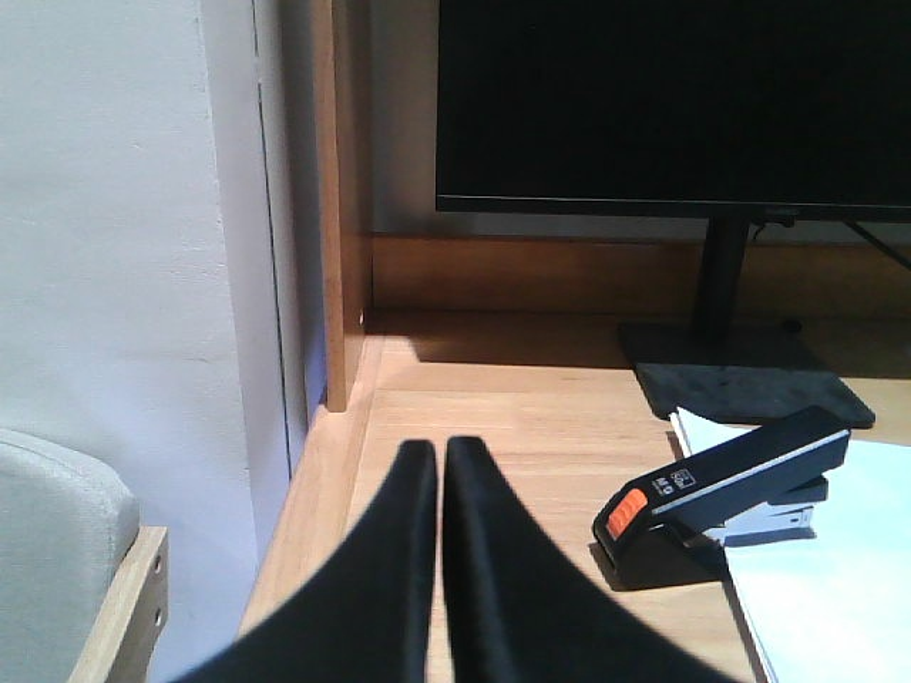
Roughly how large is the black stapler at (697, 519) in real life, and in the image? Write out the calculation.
Real size ~ 14.2 cm
Edges: (606, 557), (842, 461)
Size in pixels = sqrt((842 - 606)**2 + (557 - 461)**2) = 255 px
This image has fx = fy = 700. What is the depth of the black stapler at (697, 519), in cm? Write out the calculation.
Distance = focal length * real size / size in pixels = 700 * 14.2 / 255 = 39.0 cm
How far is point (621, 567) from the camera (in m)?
0.386
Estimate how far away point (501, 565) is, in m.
0.078
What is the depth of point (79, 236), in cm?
47.1
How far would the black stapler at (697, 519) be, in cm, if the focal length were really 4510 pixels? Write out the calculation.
Distance = focal length * real size / size in pixels = 4510 * 14.2 / 255 = 251.1 cm
